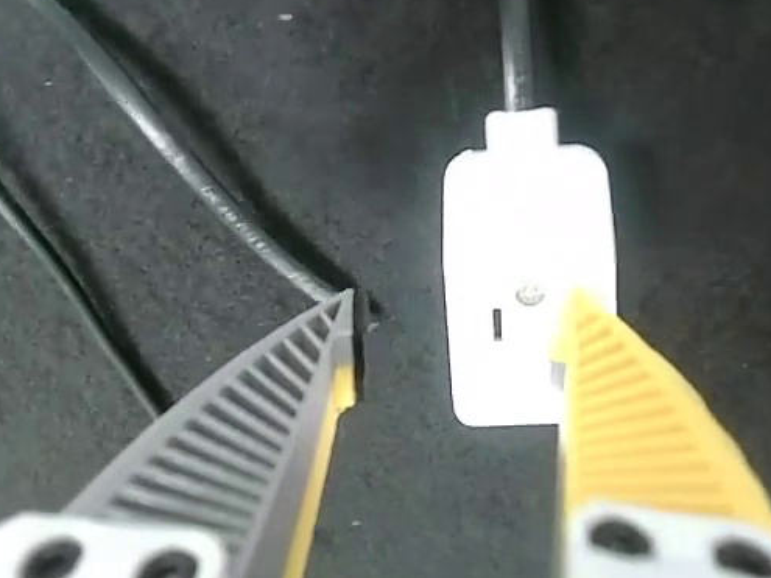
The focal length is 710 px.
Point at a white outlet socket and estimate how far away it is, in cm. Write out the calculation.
Pixel: (527, 262)
Edges: (443, 270), (615, 264)
Apparent size = sqrt((615 - 443)**2 + (270 - 264)**2) = 172 px
Real size ~ 3.0 cm
Depth = focal length * real size / apparent size = 710 * 3.0 / 172 = 12.4 cm
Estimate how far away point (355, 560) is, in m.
0.17
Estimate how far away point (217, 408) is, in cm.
9.6
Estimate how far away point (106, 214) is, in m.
0.16
